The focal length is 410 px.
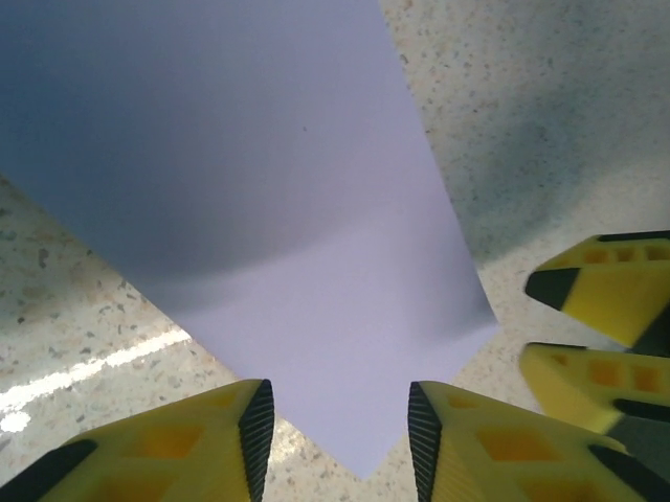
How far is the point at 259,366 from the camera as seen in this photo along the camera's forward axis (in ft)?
0.494

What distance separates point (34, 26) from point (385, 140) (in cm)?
11.3

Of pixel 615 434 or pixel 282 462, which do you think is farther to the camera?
pixel 282 462

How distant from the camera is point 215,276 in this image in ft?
0.432

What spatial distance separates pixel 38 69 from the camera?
0.093m

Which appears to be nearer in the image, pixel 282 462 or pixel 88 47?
pixel 88 47

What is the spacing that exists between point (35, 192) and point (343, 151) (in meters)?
0.095

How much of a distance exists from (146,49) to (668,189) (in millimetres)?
471

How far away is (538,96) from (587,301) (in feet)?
0.366

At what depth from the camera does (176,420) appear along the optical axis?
7.0cm

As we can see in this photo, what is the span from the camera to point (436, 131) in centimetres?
17.7

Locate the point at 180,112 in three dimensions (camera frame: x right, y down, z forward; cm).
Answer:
(-4.3, -3.9, 11.4)

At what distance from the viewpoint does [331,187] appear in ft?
0.495

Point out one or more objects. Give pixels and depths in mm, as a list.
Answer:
- paper (263, 188): 135 mm

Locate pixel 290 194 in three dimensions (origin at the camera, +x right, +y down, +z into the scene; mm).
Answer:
(-15, -20, 141)

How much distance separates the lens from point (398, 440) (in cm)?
21.6

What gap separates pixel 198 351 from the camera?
13.6 centimetres

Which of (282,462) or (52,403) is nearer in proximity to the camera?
(52,403)
